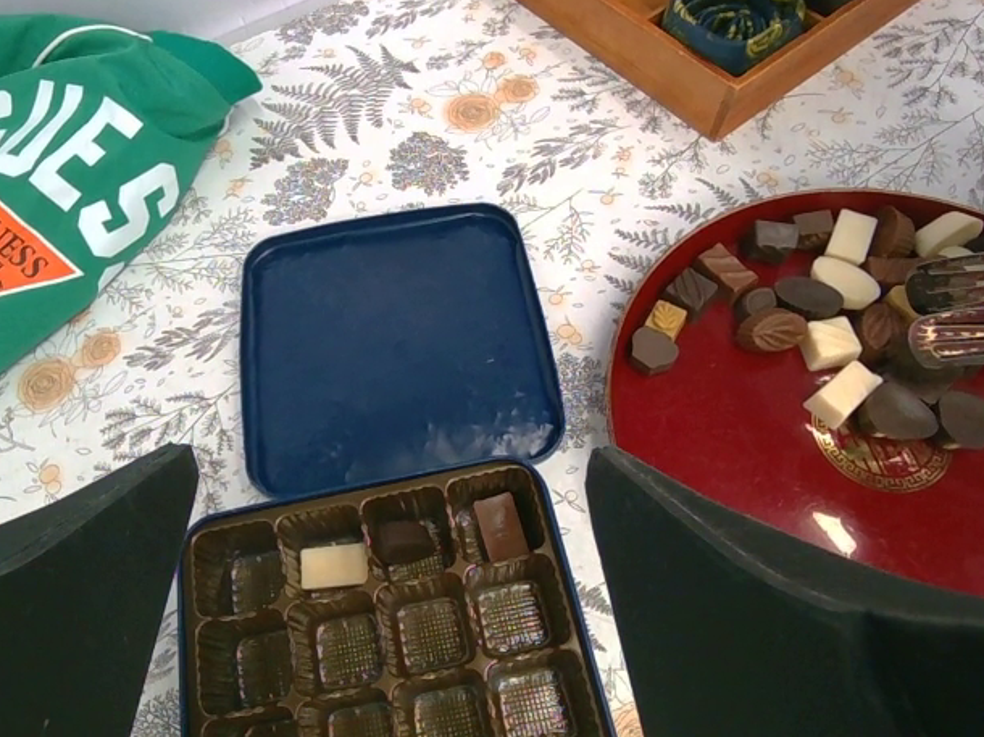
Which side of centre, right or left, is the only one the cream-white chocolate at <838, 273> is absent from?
Left.
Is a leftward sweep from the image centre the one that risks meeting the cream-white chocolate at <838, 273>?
No.
